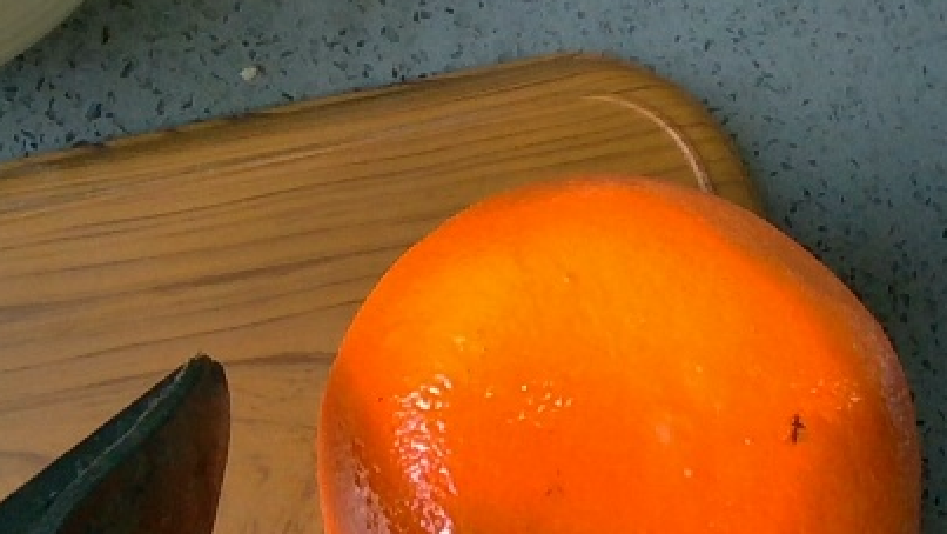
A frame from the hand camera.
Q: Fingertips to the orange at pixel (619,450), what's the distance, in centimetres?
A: Estimated at 1.1 centimetres.
